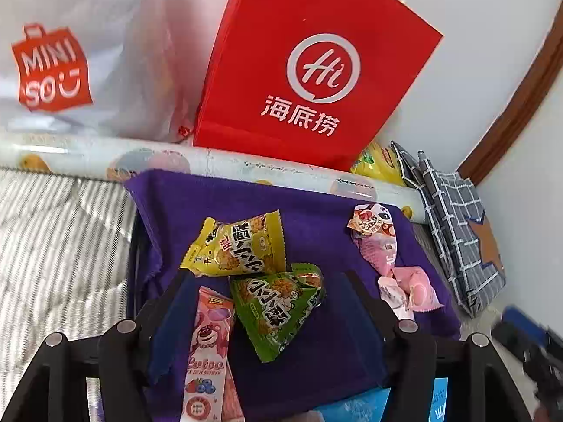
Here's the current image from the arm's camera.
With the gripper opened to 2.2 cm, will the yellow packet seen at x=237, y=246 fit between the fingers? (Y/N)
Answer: N
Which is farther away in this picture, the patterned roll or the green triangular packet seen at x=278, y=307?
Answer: the patterned roll
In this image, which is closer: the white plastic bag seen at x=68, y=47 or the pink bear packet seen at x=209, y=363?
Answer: the pink bear packet
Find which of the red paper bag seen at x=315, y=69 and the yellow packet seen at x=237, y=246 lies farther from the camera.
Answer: the red paper bag
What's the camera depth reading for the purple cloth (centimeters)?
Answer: 19.3 cm
